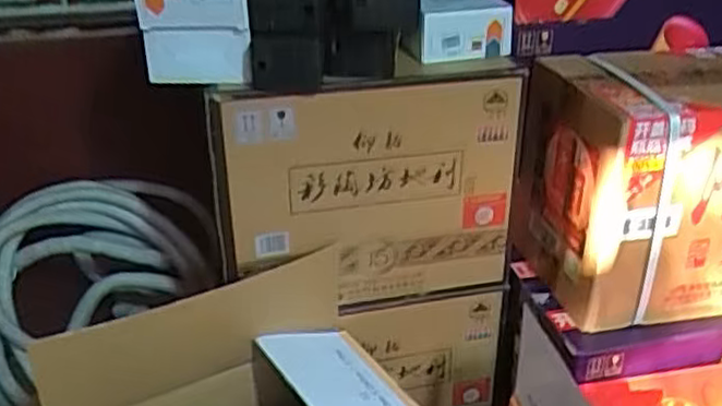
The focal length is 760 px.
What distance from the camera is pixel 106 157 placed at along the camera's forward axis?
4.101 feet

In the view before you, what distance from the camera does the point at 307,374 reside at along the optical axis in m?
0.88

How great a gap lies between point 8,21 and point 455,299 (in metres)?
0.73

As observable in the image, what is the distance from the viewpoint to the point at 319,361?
3.022 ft

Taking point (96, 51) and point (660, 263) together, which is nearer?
point (660, 263)

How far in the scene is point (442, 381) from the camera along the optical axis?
43.60 inches

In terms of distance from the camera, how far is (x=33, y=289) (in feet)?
4.41

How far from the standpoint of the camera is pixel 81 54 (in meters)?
1.13

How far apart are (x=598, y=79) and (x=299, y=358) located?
19.35 inches

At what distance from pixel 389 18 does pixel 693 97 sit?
0.36m

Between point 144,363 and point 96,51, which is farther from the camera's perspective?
point 96,51

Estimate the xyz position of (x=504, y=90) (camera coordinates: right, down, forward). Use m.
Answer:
(0.176, -0.138, 0.922)

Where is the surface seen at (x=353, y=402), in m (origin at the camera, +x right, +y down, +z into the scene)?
(-0.008, 0.230, 0.871)

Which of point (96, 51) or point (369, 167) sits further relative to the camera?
point (96, 51)

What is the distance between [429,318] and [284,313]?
220mm

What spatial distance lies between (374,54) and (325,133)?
0.346 feet

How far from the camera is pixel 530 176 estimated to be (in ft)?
3.39

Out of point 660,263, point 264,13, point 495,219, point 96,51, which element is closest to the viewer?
point 264,13

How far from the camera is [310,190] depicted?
0.91 m

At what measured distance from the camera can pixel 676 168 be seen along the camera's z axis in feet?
2.75

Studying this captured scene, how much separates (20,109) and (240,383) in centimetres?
55.7

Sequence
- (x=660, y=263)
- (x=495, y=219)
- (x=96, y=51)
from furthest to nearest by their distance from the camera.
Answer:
(x=96, y=51) → (x=495, y=219) → (x=660, y=263)

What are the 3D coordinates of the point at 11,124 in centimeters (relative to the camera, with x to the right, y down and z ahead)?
(-53.4, -11.9, 118.5)
